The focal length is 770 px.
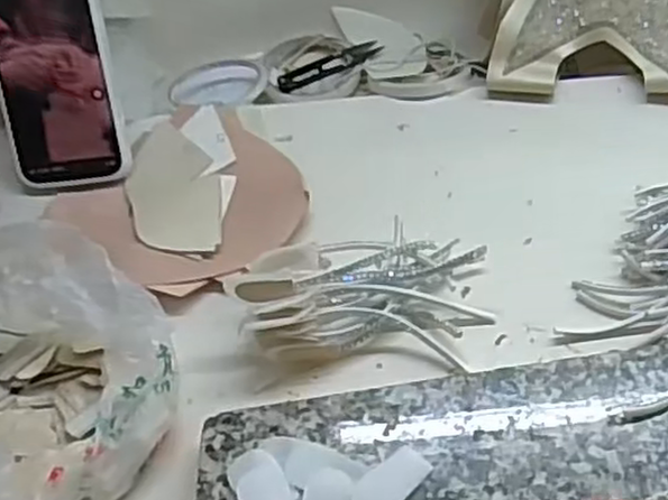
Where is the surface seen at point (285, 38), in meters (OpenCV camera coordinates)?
(-0.038, -0.198, 0.769)

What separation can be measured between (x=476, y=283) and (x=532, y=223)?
7.0 centimetres

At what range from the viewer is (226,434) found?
454mm

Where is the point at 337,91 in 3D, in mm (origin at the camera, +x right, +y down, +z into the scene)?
(9, -144, 730)

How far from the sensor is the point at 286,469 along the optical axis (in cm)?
41.9

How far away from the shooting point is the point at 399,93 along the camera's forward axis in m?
0.692

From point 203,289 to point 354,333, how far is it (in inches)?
4.57

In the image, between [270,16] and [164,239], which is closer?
[164,239]

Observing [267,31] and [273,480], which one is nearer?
[273,480]

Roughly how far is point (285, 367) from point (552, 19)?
14.85 inches

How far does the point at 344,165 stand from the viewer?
24.55 inches

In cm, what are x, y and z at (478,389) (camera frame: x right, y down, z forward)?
(8.4, 8.1, 43.9)

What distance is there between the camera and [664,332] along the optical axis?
447 millimetres

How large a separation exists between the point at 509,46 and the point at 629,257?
0.240 meters

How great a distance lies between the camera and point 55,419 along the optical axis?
1.650 ft

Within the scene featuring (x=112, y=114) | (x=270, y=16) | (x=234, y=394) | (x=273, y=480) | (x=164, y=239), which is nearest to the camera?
(x=273, y=480)

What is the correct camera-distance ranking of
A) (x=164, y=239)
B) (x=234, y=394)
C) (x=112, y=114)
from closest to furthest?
1. (x=234, y=394)
2. (x=164, y=239)
3. (x=112, y=114)

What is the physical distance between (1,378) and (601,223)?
396 mm

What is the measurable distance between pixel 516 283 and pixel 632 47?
0.260 m

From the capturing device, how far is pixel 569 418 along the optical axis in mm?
412

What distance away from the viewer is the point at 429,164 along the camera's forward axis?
0.616 meters

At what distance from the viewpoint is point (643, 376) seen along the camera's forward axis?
1.378ft
